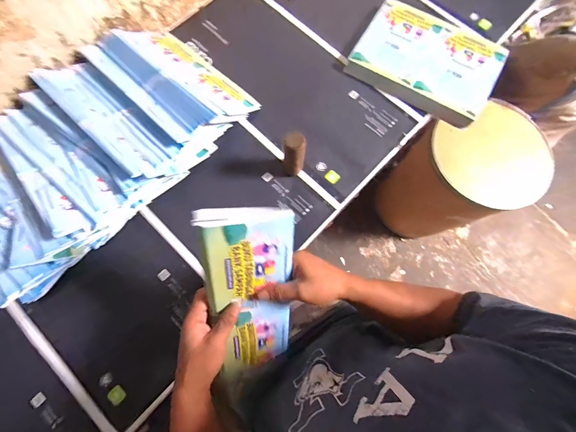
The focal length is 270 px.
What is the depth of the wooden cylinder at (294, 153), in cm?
51.8
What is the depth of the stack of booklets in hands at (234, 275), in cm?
38.1
